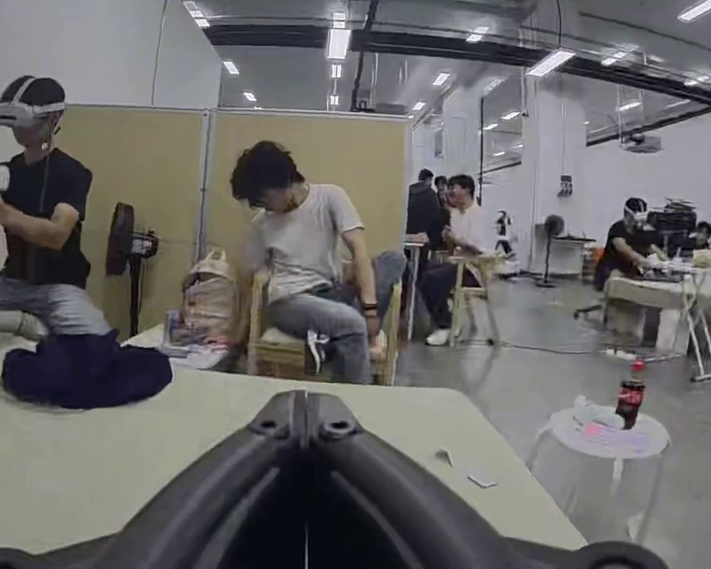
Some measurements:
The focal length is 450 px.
Query: Is it the surface at x=556, y=206 or the surface at x=365, y=123 that's closer to the camera? Format: JSON
Result: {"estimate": "surface at x=365, y=123"}
Query: When you look at this photo, can you tell me which of the two, the surface at x=495, y=413 or the surface at x=18, y=491, is positioned farther away from the camera that took it? Format: JSON
Result: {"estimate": "surface at x=495, y=413"}
Query: What's the distance to the surface at x=46, y=65 from the camera position? Use m. Format: JSON
Result: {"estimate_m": 1.91}
Query: what depth is the surface at x=538, y=366 at
Use m. Format: JSON
Result: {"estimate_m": 3.01}
